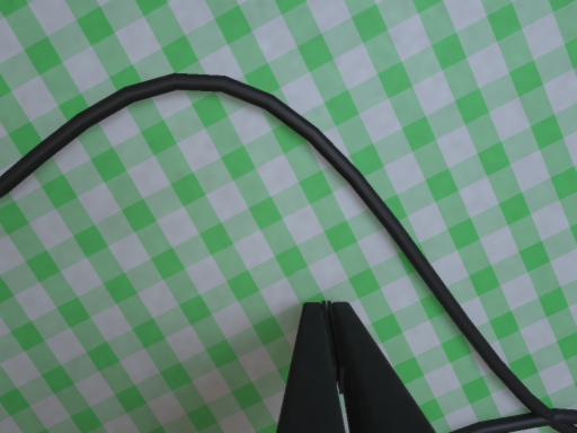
As far as I can tell, the spot at pixel (42,98) is 124mm from the camera.
Looking through the camera, the spot at pixel (491,374) is about 144mm away.
The spot at pixel (371,107) sits 126mm from the camera.
The spot at pixel (409,135) sits 128mm from the camera.
Measured in 3D, the distance from the spot at pixel (249,2) to the spot at pixel (389,17) is 44mm.
Of the spot at pixel (249,2) and the spot at pixel (522,345), the one in front from the camera's view is the spot at pixel (249,2).
